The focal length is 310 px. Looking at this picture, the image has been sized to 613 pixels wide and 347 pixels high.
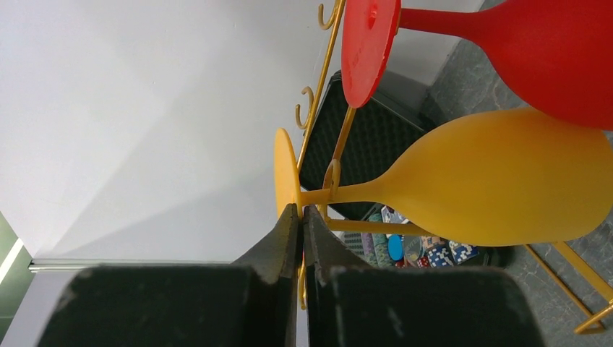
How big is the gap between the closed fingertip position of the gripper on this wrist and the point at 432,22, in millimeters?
114

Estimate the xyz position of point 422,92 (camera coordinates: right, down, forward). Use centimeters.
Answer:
(24.4, -17.1, 64.5)

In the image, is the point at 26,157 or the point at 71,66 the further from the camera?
the point at 26,157

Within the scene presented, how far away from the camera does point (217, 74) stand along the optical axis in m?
0.602

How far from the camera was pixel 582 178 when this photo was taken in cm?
15.9

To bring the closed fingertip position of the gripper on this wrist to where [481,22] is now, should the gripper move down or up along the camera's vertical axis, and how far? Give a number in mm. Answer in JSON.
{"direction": "up", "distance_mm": 93}

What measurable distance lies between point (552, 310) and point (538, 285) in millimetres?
29

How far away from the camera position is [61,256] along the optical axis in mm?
971

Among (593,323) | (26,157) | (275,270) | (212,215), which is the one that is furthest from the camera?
(212,215)

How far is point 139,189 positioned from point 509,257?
80.7 centimetres

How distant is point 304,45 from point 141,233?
73.9 cm

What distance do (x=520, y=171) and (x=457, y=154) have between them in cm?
3.2

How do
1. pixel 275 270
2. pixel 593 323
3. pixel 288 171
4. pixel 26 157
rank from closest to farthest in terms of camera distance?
1. pixel 275 270
2. pixel 288 171
3. pixel 593 323
4. pixel 26 157

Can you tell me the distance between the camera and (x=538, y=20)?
14.4 centimetres

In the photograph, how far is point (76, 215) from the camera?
2.780 ft

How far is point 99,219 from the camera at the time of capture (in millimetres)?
867

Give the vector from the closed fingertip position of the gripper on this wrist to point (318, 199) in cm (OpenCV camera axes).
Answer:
(0.8, -0.4, 0.7)

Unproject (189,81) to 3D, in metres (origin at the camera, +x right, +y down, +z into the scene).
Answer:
(-0.224, -0.182, 0.606)

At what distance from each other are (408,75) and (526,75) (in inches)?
19.80

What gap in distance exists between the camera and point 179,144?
0.716 meters

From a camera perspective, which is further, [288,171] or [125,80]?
[125,80]

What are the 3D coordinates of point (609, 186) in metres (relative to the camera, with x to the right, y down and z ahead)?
(0.158, 0.006, 0.161)

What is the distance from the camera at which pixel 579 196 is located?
16.1 centimetres

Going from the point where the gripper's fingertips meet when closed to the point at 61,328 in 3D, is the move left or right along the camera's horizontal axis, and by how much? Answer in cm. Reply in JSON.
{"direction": "left", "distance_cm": 2.2}

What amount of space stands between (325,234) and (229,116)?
61.5cm

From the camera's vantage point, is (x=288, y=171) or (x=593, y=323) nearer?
(x=288, y=171)

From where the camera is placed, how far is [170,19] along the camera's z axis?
0.518m
